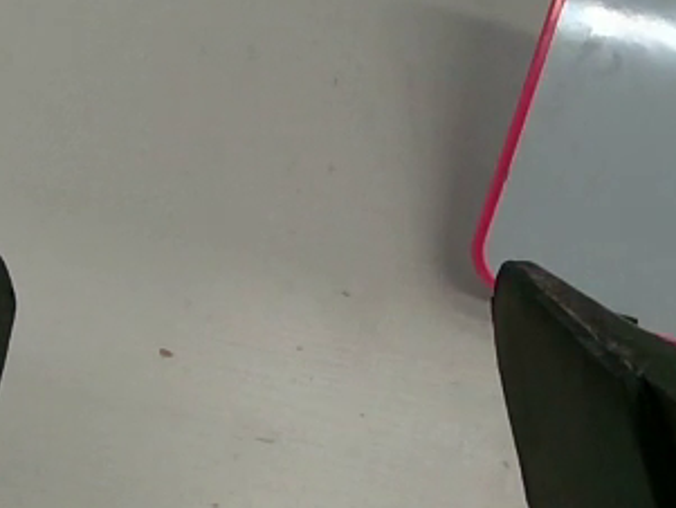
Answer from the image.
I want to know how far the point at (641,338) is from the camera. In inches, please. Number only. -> 4.2
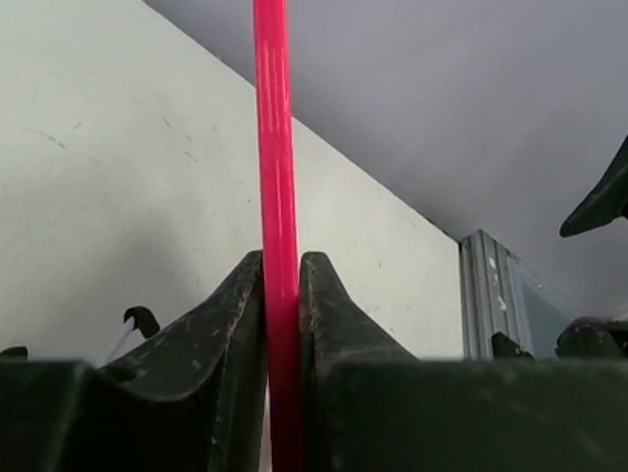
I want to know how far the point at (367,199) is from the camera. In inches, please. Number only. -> 29.5
